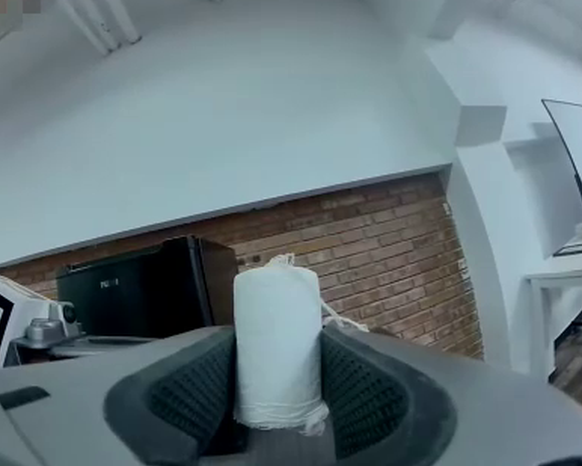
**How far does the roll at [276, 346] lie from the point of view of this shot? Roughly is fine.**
roughly 9 cm

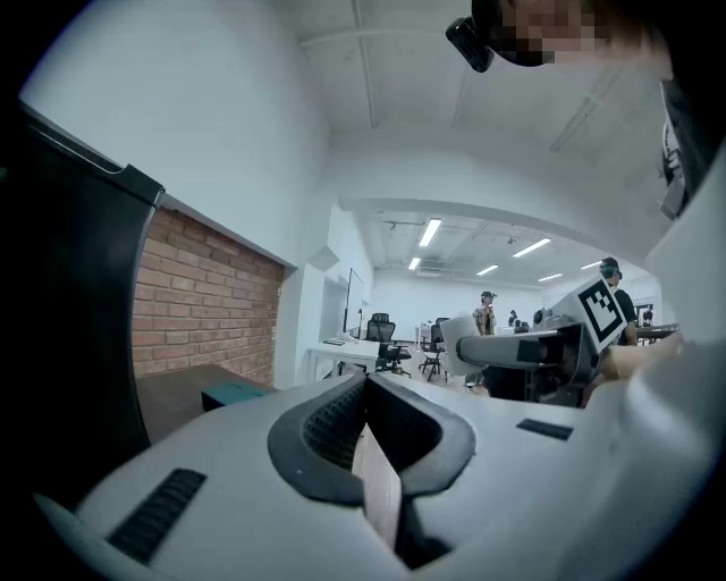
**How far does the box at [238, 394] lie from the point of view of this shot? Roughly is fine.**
roughly 41 cm

